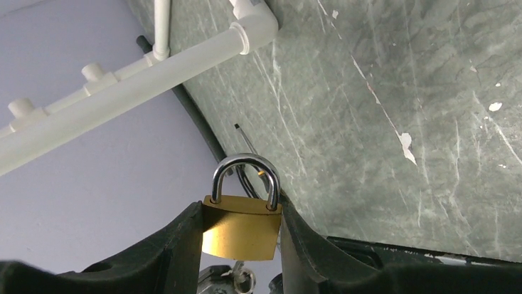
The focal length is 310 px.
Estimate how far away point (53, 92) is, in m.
0.675
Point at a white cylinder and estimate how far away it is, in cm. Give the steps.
Location: (19, 147)
Edge pixels: (84, 99), (97, 125)
Apparent size = √((97 - 84)² + (125 - 99)²) = 29 px
Real size ≈ 2.4 cm
Distance = focal length · real size / apparent size = 310 · 2.4 / 29 = 25.7 cm
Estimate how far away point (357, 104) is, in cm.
30.0
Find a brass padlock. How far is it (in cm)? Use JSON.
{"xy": [241, 218], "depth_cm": 14.0}
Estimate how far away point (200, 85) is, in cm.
62.2
